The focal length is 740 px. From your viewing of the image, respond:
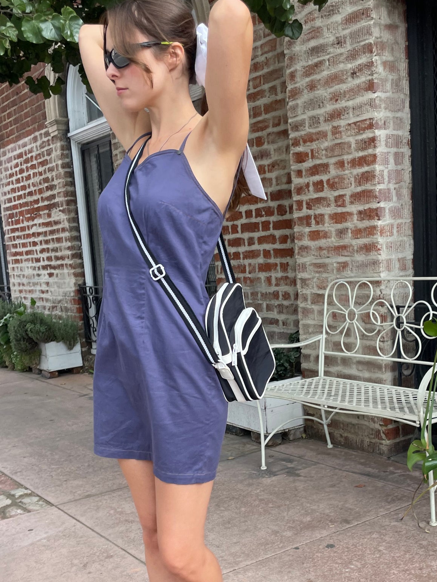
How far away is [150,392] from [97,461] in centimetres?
305

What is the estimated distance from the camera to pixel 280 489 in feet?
12.6

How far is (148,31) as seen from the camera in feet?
6.01

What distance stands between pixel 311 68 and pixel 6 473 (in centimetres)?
308

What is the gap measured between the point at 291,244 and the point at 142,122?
302 centimetres

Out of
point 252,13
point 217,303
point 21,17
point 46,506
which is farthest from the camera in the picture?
point 252,13

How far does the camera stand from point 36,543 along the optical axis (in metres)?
3.44

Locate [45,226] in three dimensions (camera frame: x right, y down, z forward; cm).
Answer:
(-201, -73, 884)

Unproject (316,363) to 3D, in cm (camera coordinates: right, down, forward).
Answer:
(63, 47, 472)

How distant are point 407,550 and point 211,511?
104 cm

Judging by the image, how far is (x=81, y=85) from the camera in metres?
8.45

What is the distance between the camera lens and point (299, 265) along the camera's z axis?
477 cm

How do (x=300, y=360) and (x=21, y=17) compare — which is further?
(x=300, y=360)

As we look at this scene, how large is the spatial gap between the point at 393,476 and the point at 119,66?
2807 millimetres

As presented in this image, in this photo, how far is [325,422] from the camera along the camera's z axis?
4520mm

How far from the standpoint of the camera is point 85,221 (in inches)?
328

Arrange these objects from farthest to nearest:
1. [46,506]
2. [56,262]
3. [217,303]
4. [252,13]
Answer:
1. [56,262]
2. [252,13]
3. [46,506]
4. [217,303]

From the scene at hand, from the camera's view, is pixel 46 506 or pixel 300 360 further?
pixel 300 360

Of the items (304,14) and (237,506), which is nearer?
(237,506)

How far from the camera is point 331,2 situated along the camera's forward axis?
14.3 ft

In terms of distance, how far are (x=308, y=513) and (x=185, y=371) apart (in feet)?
6.36

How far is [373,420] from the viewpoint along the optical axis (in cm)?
426

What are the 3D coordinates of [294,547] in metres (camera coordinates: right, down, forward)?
(0.33, 1.10, 3.09)
